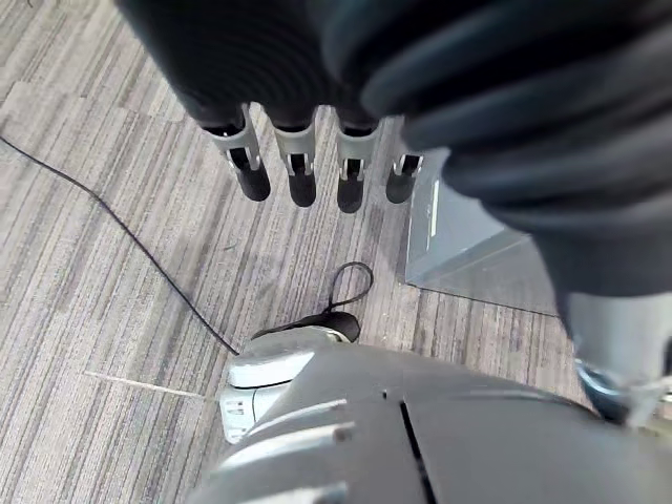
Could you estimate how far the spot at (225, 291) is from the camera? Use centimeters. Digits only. 56.3
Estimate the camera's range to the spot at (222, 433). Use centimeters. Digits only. 51.1
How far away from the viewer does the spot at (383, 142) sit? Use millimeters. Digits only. 684
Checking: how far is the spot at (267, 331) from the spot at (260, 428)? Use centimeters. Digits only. 42.7
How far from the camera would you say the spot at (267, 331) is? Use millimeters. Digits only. 558
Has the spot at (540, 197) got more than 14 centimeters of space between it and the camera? Nope
